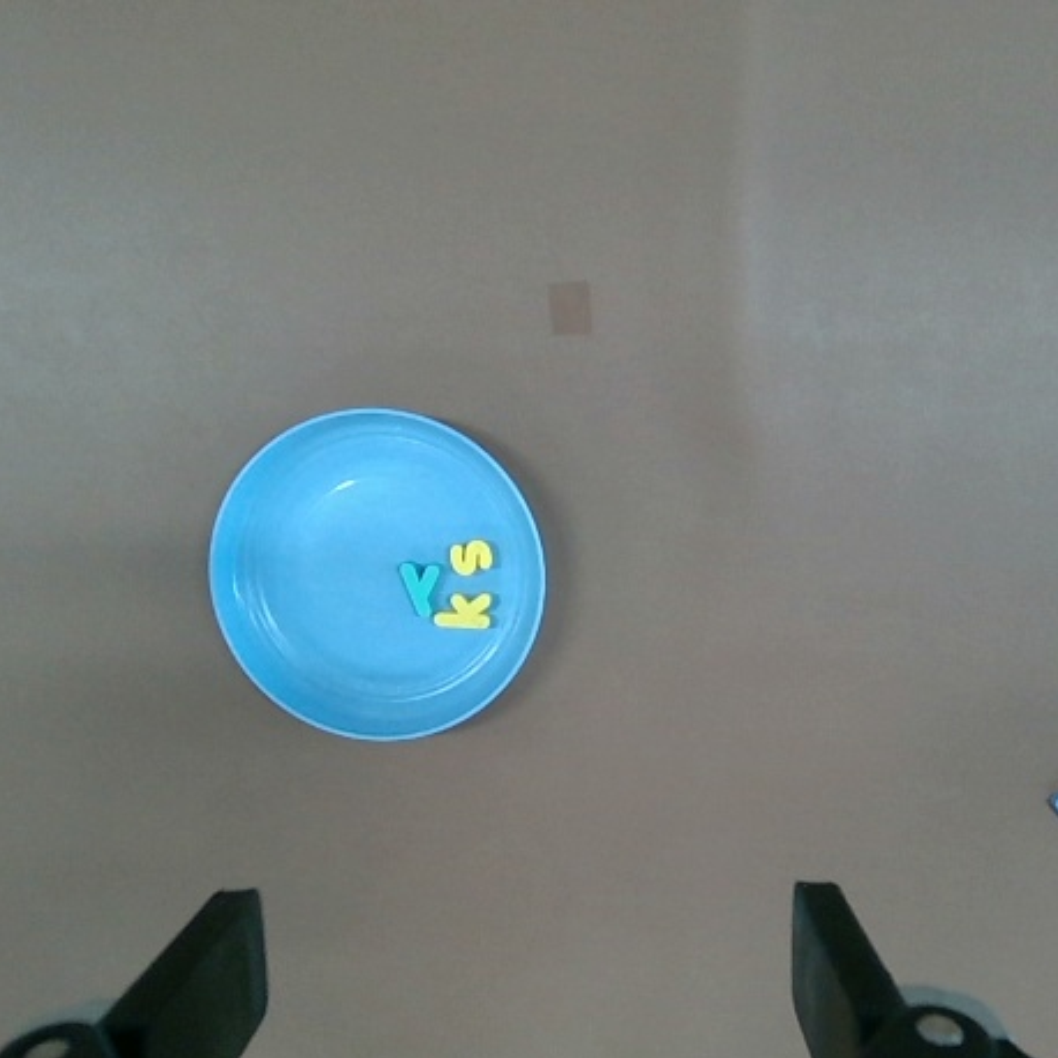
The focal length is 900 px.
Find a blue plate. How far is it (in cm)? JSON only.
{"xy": [354, 525], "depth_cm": 54.3}
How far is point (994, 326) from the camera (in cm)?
52.2
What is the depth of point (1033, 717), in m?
0.556
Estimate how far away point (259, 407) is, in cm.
53.7
